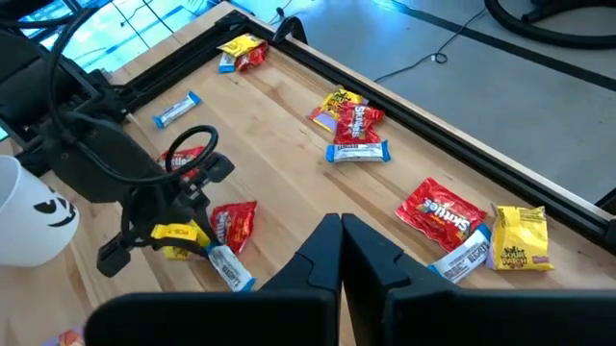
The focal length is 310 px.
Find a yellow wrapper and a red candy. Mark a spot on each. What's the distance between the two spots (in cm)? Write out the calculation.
Yellow wrapper: at (518, 243), depth ≈ 33.3 cm
Red candy: at (433, 210), depth ≈ 38.3 cm
Gap across the image ≈ 7.8 cm
Depth gap = 38.3 - 33.3 = 5.0 cm
Total distance = √(gap across the image² + depth gap²) = √(7.8² + 5.0²) = 9.3 cm
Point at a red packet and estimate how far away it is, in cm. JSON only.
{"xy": [232, 219], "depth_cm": 43.7}
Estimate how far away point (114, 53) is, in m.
2.462
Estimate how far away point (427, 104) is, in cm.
158.0
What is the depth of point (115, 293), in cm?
42.0
